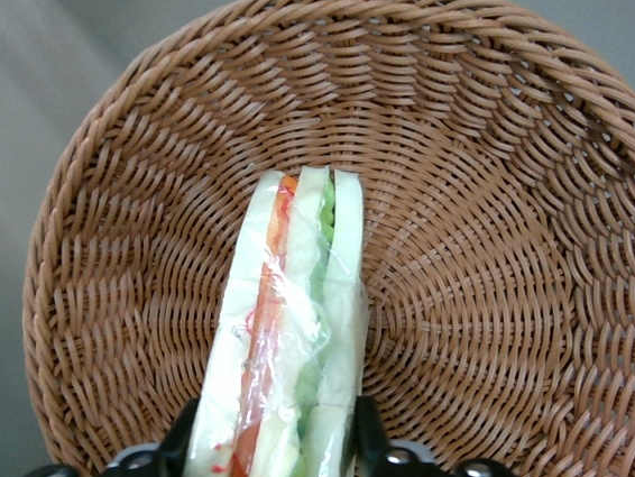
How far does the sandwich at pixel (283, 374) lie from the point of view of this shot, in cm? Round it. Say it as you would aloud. thirteen centimetres
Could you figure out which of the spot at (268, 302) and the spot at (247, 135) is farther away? the spot at (247, 135)
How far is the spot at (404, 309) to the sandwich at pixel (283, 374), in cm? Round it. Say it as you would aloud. ten centimetres
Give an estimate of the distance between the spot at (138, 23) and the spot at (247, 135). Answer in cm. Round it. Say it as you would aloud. nine centimetres
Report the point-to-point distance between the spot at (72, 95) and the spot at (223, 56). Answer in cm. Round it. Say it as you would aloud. twelve centimetres
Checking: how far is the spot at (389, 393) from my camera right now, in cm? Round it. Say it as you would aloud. twenty-two centimetres
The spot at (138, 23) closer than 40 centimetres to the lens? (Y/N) Y
